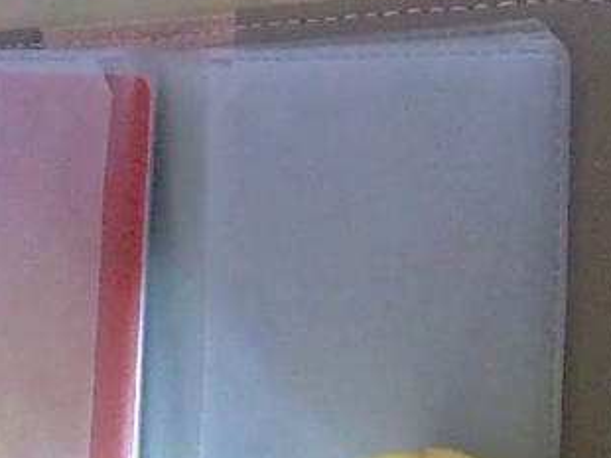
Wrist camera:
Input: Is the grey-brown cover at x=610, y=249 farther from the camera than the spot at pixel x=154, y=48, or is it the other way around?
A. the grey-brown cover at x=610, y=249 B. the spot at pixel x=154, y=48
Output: B
